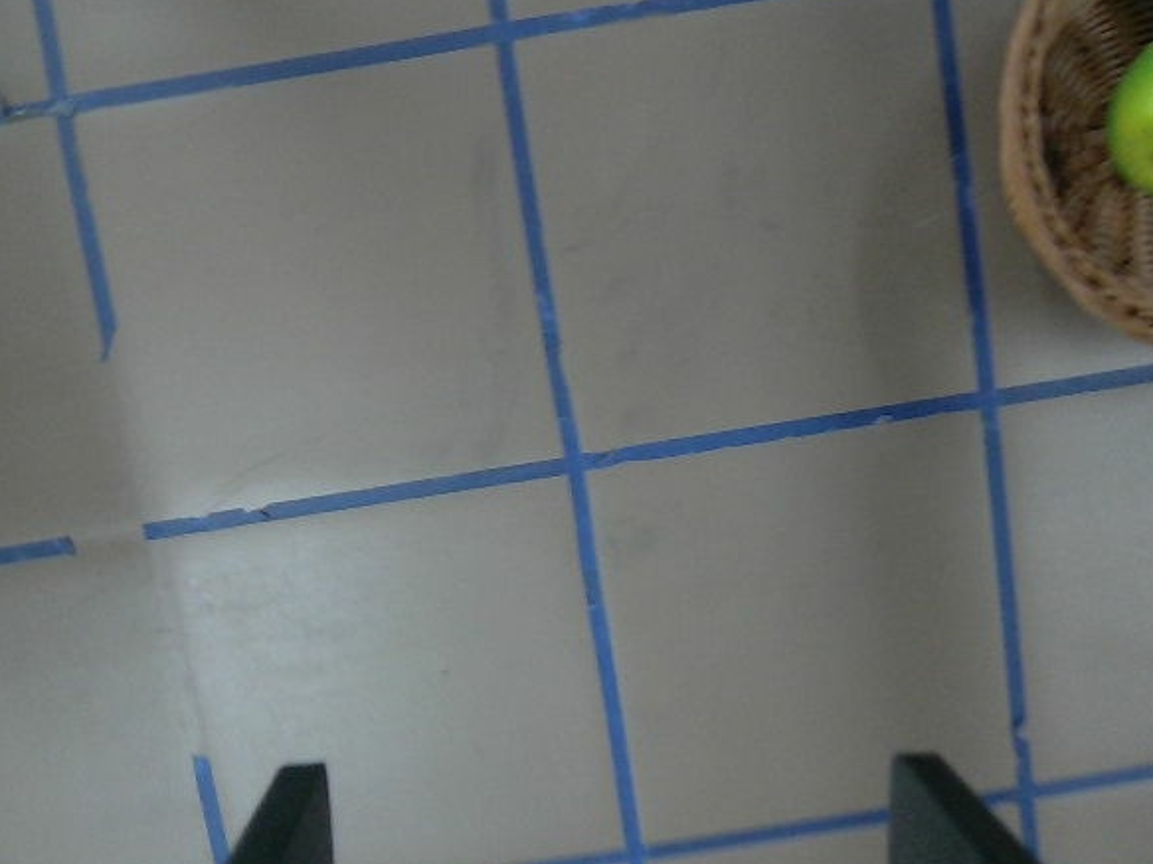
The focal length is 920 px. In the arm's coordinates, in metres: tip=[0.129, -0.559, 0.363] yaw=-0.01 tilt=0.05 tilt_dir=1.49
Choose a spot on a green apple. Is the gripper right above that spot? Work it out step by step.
Green apple: at (1136, 113)
Spot straight below the gripper: (557, 511)
Gap right in the picture ~ 0.277 m
Gap up in the picture ~ 0.193 m
Picture right, in the arm's axes = (cos(yaw), sin(yaw)) = (cos(-0.01), sin(-0.01)) = (1.000, -0.010)
Picture up, in the arm's axes = (-sin(yaw), cos(yaw)) = (0.010, 1.000)
Move = gap right * picture right + gap up * picture up = 0.277 * (1.000, -0.010) + 0.193 * (0.010, 1.000) = (0.279, 0.190) m
Goal = tip + move = (0.129, -0.559) + (0.279, 0.190) = (0.408, -0.369) m
Distance to move = sqrt(0.279**2 + 0.190**2) = 0.338 m
Lined up (within 0.02 m)? 0.338 >= 0.02, so no
